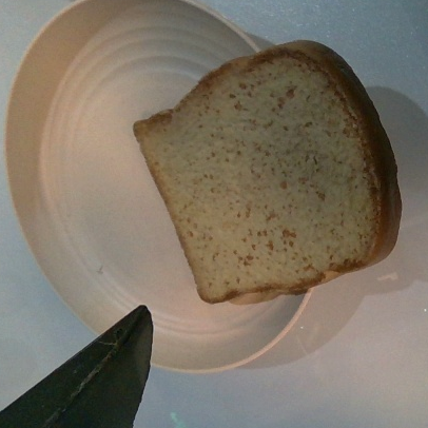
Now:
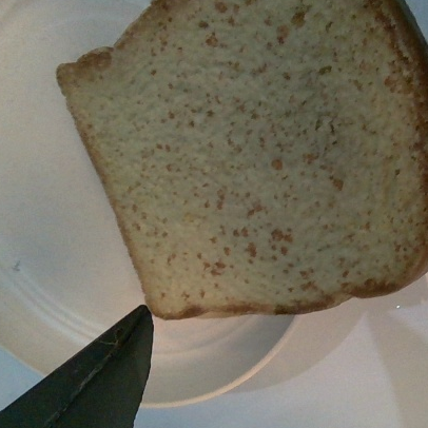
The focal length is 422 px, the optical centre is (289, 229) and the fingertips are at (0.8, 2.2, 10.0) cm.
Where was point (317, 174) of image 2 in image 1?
[308, 190]
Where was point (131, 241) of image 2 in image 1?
[186, 245]
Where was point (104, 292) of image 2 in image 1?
[166, 286]
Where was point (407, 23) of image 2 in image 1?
[355, 95]
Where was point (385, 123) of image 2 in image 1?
[345, 156]
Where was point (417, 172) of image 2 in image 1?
[367, 186]
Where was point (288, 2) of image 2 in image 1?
[283, 83]
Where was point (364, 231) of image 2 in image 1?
[340, 227]
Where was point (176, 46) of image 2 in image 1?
[215, 110]
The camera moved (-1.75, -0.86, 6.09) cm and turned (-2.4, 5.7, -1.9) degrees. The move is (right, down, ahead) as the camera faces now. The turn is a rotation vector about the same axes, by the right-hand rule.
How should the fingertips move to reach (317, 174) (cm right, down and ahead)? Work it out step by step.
Same point in image 1: (308, 190)
Lens distortion: small
Without the rotation = (308, 190) rotated by (2.4, -5.7, 1.9) degrees = (268, 172)
Disparity in x = 268 - 317 = -49 px
Pixels from centre = 268 - 289 = -21 px
Depth = (focal length * move right - pixels from centre * move ahead) / disparity = (422 * (-1.75) - (-21) * 6.09) / (-49) = (-738.5 - (-127.89)) / (-49) = -610.61 / (-49) = 12.5 cm
Right of the camera = (x - centre x) * depth / focal length = (317 - 289) * 12.5 / 422 = 0.8 cm
Down from the camera = (y - centre y) * depth / focal length = (174 - 229) * 12.5 / 422 = -1.6 cm
Offset = (right, down, depth) - fingertips = (0.8, -1.6, 12.5) - (0.8, 2.2, 10.0) = (0.0, -3.8, 2.5) cm
Is that point where the fingertips would close? no
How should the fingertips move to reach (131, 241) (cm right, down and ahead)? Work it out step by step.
Same point in image 1: (186, 245)
Lens distortion: small
Without the rotation = (186, 245) rotated by (2.4, -5.7, 1.9) degrees = (140, 223)
Disparity in y = 223 - 241 = -18 px
Pixels from centre = 223 - 229 = -6 px
Depth = (focal length * move down - pixels from centre * move ahead) / disparity = (422 * (-0.86) - (-6) * 6.09) / (-18) = (-362.92 - (-36.54)) / (-18) = -326.38 / (-18) = 18.1 cm
Right of the camera = (x - centre x) * depth / focal length = (131 - 289) * 18.1 / 422 = -6.8 cm
Down from the camera = (y - centre y) * depth / focal length = (241 - 229) * 18.1 / 422 = 0.5 cm
Offset = (right, down, depth) - fingertips = (-6.8, 0.5, 18.1) - (0.8, 2.2, 10.0) = (-7.6, -1.7, 8.1) cm
Is that point where the fingertips would close? no
